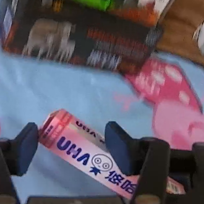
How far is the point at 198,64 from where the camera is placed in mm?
597

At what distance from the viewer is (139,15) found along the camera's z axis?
364mm

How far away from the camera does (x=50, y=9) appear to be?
23.2 centimetres

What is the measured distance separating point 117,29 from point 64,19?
0.071 meters

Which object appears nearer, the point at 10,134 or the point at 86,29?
the point at 10,134

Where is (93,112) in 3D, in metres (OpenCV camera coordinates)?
(-0.009, 0.011, 0.259)

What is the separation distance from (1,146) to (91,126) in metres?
0.151

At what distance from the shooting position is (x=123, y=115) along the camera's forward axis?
0.929 feet

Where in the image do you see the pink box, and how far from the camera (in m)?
(69, 138), 0.145 m

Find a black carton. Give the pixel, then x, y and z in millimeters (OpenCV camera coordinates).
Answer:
(79, 36), at (-25, -75, 272)

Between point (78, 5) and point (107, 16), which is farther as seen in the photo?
point (107, 16)

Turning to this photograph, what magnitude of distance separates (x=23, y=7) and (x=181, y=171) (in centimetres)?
20.6

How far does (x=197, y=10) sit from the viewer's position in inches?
25.75

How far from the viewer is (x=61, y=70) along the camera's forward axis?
11.03 inches

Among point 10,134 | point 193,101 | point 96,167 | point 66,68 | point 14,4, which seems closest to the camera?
point 96,167

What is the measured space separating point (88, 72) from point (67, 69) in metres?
0.031

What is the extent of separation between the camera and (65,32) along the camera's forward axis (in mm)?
260

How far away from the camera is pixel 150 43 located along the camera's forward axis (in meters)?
0.329

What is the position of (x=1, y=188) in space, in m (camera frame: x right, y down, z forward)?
(-0.029, 0.027, 0.066)
